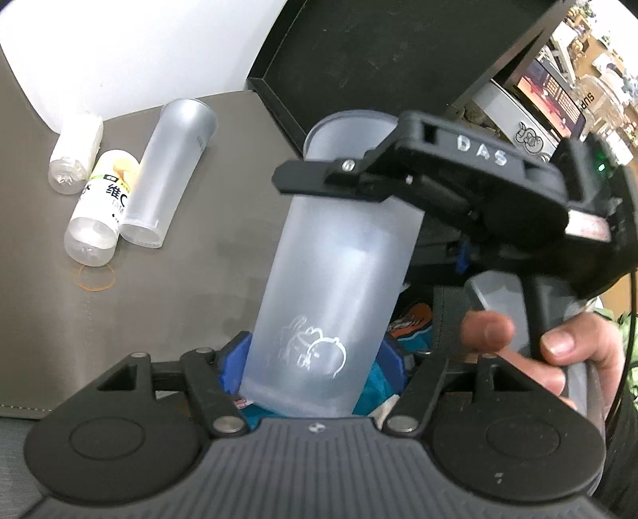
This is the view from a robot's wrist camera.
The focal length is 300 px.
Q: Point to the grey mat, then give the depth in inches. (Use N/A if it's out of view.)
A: 180,280, 11 in
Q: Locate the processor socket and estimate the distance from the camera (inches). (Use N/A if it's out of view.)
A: N/A
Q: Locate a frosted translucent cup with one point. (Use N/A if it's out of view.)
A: 335,280
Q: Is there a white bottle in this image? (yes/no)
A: yes
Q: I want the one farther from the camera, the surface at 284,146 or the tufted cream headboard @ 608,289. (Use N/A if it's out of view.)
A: N/A
